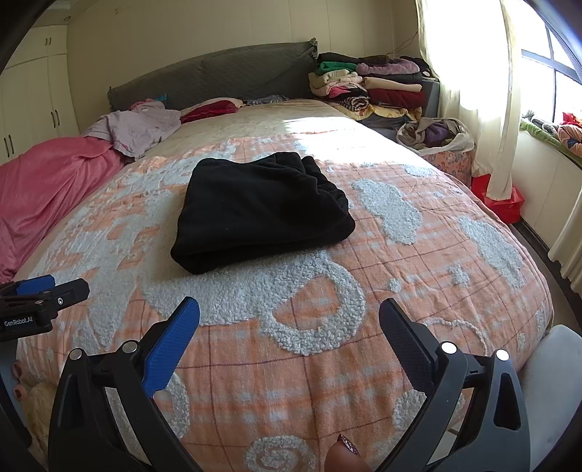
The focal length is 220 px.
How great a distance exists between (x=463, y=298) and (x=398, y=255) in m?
0.09

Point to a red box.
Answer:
(506, 204)

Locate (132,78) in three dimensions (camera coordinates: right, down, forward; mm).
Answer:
(-1654, -1686, 1438)

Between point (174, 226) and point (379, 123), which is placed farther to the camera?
point (379, 123)

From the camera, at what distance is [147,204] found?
393 millimetres

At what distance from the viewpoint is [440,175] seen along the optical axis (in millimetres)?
403

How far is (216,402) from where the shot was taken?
13.4 cm

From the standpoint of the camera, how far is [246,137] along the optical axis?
72.7 cm

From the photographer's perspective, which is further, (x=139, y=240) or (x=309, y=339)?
(x=139, y=240)

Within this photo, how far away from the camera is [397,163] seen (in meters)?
0.45

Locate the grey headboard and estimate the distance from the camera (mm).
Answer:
(219, 72), 1565 mm

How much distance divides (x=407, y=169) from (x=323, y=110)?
856 mm

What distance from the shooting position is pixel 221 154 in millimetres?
581

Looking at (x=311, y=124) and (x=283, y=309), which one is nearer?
(x=283, y=309)

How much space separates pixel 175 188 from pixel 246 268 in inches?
12.35

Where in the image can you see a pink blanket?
[48, 181]

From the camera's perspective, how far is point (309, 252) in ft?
0.82

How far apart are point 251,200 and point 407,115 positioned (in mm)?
1763

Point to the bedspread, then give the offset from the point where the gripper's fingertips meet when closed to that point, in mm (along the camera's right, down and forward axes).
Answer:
(418, 290), offset (131, 17, 67)

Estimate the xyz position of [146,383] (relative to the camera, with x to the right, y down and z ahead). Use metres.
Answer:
(-0.048, 0.049, 0.051)

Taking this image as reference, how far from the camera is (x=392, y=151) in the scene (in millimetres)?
514

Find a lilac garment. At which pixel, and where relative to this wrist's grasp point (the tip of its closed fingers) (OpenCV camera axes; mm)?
[138,127], offset (-784, -616, 731)
